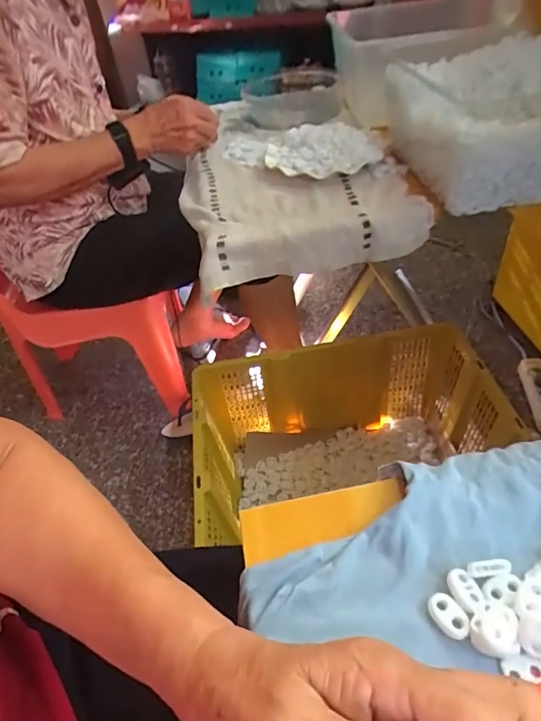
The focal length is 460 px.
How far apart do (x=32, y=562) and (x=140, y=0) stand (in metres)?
2.513

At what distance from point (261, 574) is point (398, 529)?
84mm

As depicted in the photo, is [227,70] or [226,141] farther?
[227,70]

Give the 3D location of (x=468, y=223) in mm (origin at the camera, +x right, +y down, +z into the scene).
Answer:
(544, -377, 1275)

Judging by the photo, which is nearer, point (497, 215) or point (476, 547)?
point (476, 547)

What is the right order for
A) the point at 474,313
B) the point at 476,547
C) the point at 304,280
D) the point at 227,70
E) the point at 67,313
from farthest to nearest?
the point at 227,70 → the point at 474,313 → the point at 304,280 → the point at 67,313 → the point at 476,547

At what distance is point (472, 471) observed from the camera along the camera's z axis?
11.75 inches

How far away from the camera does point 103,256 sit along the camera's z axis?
1005 millimetres

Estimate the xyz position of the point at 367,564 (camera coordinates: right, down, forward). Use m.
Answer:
(0.055, 0.117, 0.265)

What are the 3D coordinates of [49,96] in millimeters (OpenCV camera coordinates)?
(-323, -386, 679)

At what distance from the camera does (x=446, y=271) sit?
1.305m

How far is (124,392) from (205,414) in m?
0.463

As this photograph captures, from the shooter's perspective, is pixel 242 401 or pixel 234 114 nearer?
pixel 242 401

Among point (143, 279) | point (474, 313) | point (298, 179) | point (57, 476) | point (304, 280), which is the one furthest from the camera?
point (474, 313)

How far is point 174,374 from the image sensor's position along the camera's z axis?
100.2 cm

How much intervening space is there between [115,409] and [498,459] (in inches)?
37.26

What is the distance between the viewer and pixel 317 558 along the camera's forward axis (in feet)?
0.884

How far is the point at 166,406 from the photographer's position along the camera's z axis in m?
1.062

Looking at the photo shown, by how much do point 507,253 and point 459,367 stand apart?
44.7 cm

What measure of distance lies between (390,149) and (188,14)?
73.94 inches

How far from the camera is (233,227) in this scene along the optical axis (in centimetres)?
63.1

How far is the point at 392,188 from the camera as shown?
68.2cm

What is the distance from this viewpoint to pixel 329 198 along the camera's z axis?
0.670m
